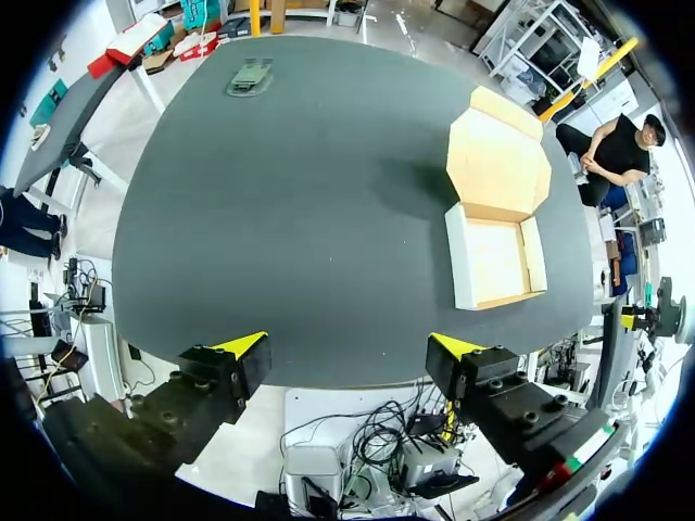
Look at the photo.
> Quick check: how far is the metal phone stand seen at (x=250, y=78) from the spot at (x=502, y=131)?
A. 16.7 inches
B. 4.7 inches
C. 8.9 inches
A. 16.7 inches
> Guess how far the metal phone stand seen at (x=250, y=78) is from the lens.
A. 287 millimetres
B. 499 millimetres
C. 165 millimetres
A. 287 millimetres
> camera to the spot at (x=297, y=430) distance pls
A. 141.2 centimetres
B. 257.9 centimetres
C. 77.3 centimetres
C. 77.3 centimetres
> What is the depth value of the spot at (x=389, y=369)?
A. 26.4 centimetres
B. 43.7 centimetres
A. 26.4 centimetres
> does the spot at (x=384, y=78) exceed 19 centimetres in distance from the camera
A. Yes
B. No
A. Yes
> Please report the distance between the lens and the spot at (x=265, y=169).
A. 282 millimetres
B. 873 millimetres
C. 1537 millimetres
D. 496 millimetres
A. 282 millimetres
